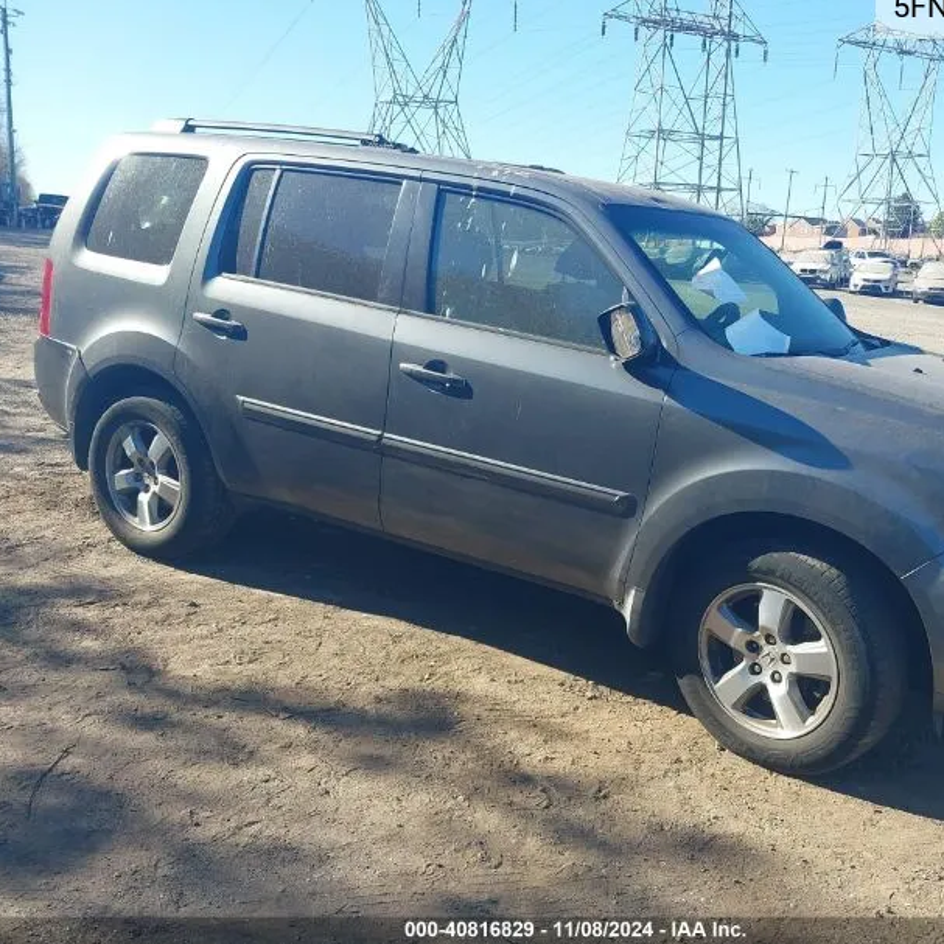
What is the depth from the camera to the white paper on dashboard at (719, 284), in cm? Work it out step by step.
Edge pixels: (710, 258), (744, 304)
Physical size across the line of sight ≈ 22.4 cm
Apparent size = √((744 − 710)² + (304 − 258)²) = 57 px
Focal length ≈ 1120 px
Depth = focal length × physical size ÷ apparent size = 1120 × 22.4 ÷ 57 = 440.1 cm
